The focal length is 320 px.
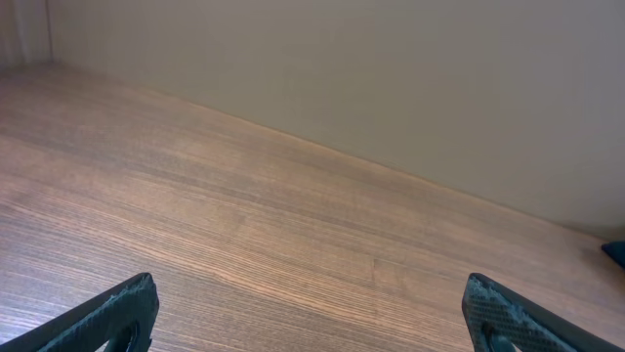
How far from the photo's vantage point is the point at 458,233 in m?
0.50

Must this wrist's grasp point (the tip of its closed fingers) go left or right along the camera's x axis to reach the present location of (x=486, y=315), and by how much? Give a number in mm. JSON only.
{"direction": "right", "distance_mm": 47}

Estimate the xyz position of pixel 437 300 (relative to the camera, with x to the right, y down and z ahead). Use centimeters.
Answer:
(14.2, 14.1, 35.9)

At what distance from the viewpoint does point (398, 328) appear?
31.0 centimetres

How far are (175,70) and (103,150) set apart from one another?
9.62 inches

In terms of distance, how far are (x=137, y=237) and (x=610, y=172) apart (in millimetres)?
779

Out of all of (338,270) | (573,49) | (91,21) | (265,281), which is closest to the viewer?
(265,281)

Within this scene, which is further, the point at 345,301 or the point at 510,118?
the point at 510,118

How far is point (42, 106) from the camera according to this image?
0.45 metres

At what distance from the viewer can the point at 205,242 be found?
328 millimetres

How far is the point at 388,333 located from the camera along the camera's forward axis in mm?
301

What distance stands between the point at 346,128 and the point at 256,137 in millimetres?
170

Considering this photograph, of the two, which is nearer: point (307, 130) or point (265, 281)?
point (265, 281)

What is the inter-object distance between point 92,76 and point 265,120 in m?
0.33

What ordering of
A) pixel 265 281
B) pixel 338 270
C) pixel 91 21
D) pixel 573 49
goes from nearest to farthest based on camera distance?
pixel 265 281, pixel 338 270, pixel 573 49, pixel 91 21

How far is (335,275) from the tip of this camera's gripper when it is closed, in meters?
0.26

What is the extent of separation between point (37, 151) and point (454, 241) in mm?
564

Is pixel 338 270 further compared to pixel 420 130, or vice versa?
pixel 420 130

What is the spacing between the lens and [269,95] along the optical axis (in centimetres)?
59.1

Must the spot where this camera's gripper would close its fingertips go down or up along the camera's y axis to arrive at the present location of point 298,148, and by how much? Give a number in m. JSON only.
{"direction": "up", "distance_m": 0.087}

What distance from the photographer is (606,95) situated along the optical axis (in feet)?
1.70

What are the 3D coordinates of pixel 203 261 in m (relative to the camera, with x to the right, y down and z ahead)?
(-0.106, 0.082, 0.306)

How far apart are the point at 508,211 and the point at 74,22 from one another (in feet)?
2.93

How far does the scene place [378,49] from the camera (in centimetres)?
52.7

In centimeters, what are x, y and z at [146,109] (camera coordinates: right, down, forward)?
(-28.5, -11.6, 54.1)

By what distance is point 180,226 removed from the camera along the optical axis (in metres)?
0.34

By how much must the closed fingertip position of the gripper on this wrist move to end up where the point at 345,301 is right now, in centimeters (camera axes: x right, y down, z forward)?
(3.3, 9.2, 22.3)
